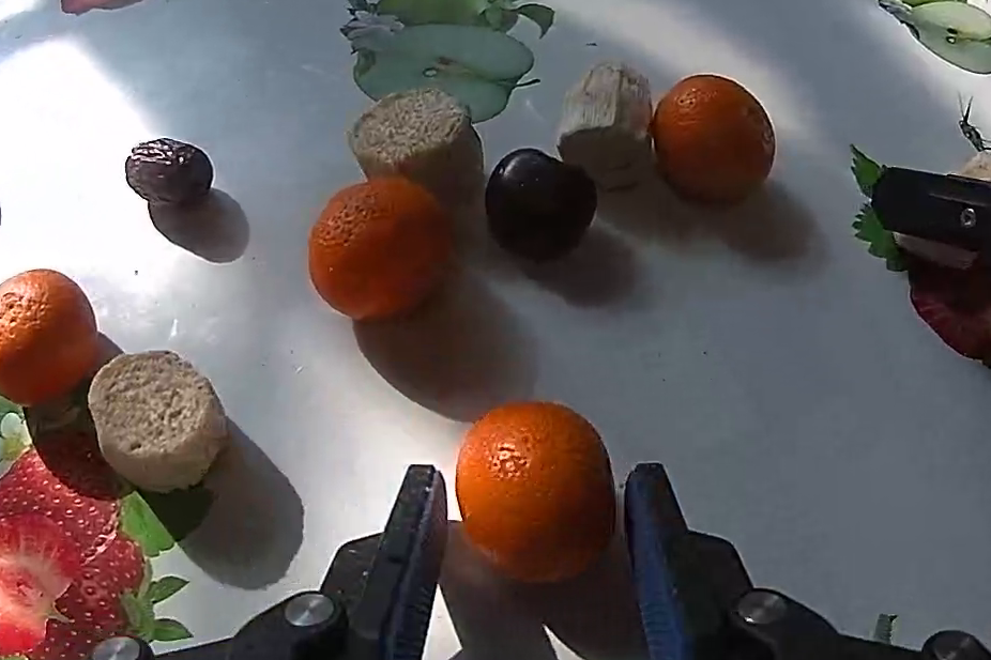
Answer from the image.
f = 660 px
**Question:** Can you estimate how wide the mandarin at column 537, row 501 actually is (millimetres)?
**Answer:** 27 mm

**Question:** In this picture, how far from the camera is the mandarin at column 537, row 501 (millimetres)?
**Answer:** 104 mm

